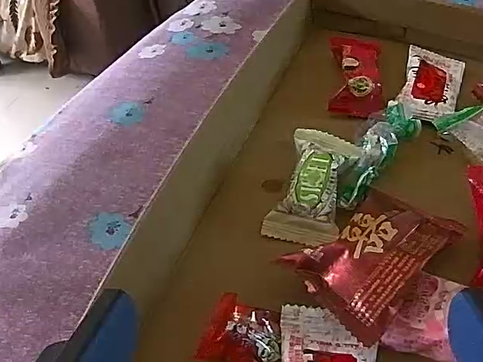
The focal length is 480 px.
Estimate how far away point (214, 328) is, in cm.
17.5
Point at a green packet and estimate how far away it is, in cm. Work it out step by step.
Position in the image: (304, 218)
Endpoints: (295, 242), (333, 136)
Apparent span = √((333 − 295)² + (242 − 136)²) = 113 px
Physical span ≈ 5.4 cm
Distance = focal length × physical span ÷ apparent span = 480 × 5.4 ÷ 113 = 22.9 cm
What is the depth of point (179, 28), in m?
0.332
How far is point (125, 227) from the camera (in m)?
0.220
